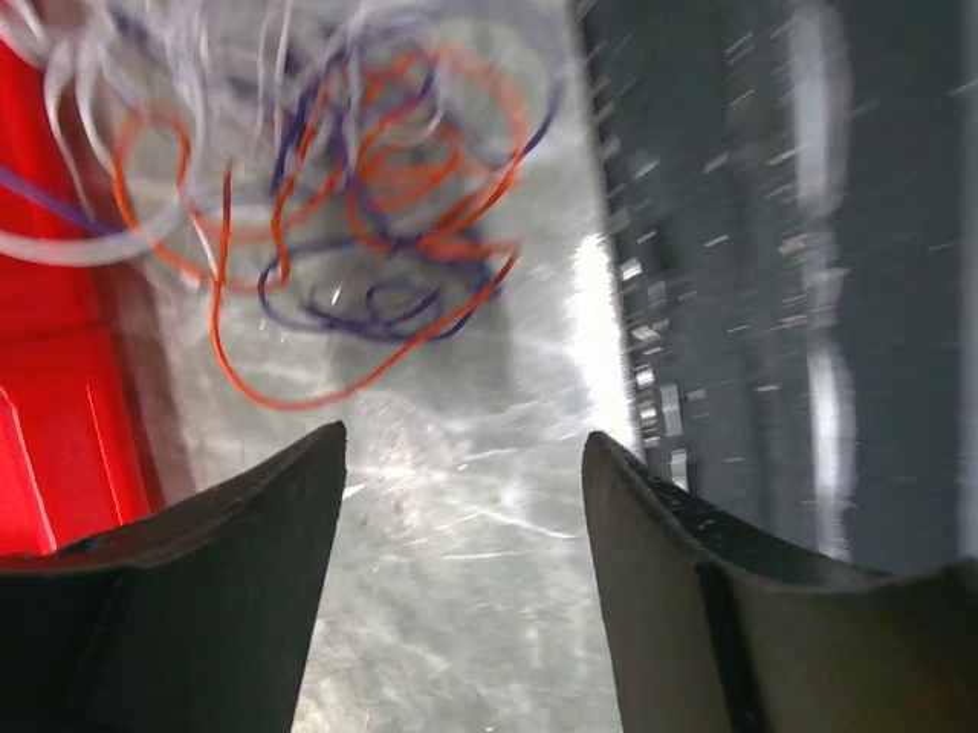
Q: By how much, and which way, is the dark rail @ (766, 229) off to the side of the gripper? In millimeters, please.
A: 97mm right
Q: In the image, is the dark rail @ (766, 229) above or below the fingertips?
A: above
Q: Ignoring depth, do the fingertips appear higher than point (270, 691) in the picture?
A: yes
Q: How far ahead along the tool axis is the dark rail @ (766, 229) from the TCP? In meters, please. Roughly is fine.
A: 0.08m
